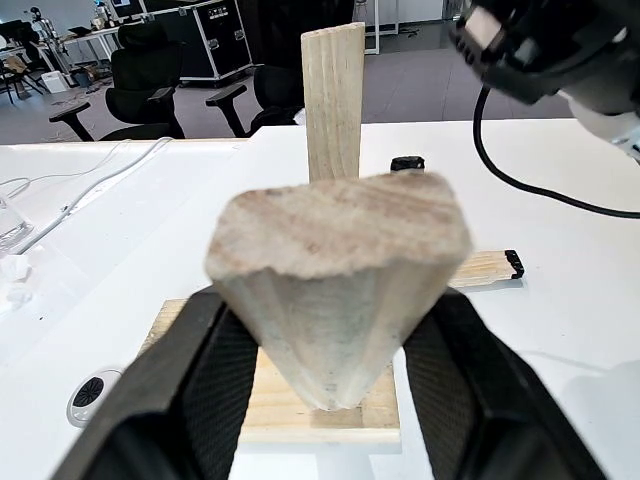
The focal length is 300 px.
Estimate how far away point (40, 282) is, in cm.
33.9
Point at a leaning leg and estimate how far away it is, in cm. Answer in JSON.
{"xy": [340, 271], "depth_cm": 5.4}
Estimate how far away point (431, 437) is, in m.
0.070
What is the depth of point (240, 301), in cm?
6.3
